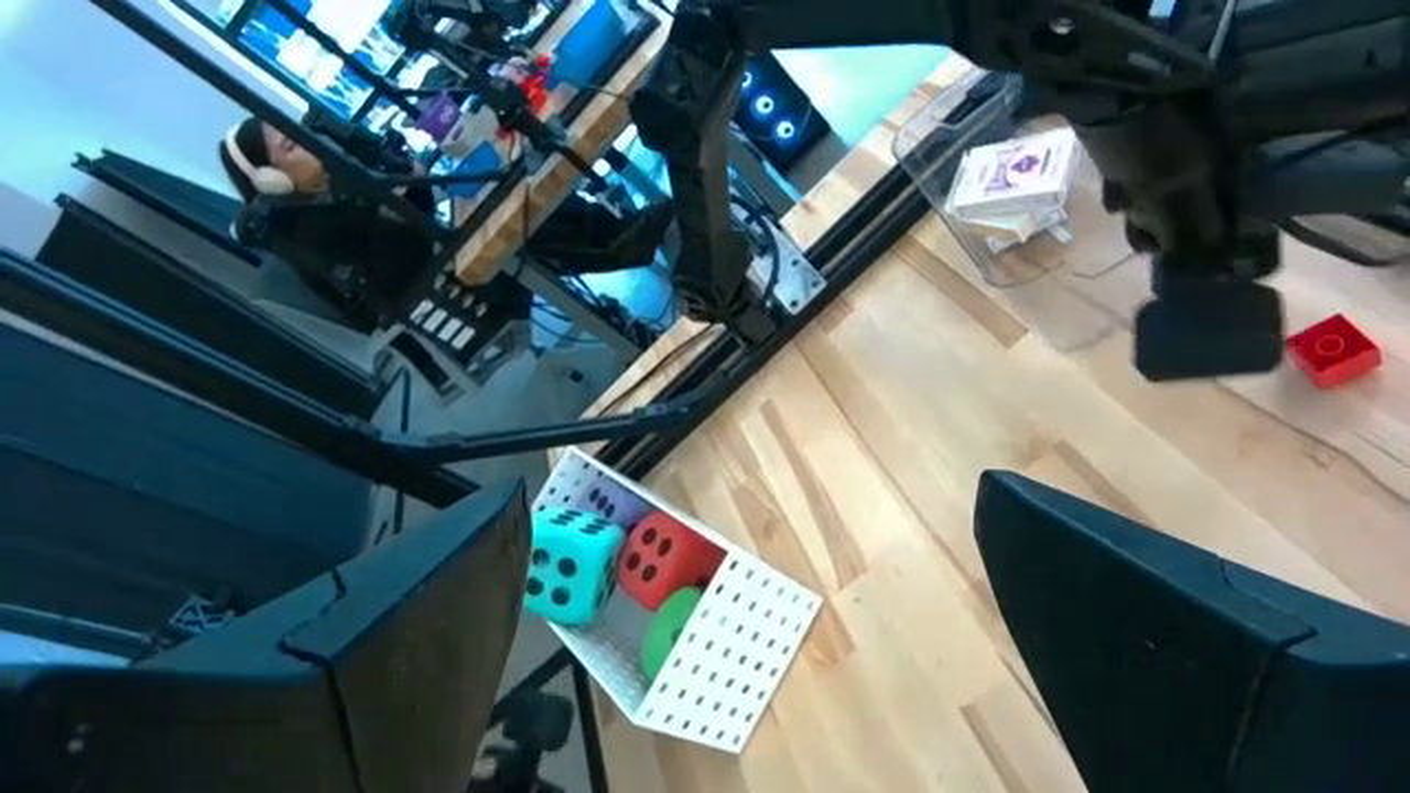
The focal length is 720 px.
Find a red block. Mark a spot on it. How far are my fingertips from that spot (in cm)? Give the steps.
Where the fingertips would meet: pixel (768, 517), depth ~ 10.9 cm
Red block: pixel (668, 560), depth ~ 60.3 cm
Forward = object depth - fingertip depth = 60.3 - 10.9 = 49.4 cm
Right of the fingertips ~ -3.6 cm
Down from the fingertips ~ 12.0 cm
Total distance = sqrt(forward**2 + right**2 + down**2) = sqrt(49.4**2 + (-3.6)**2 + 12.0**2) = 51.0 cm
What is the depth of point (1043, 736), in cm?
43.9
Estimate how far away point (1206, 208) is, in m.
0.344
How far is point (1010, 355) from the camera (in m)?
0.589
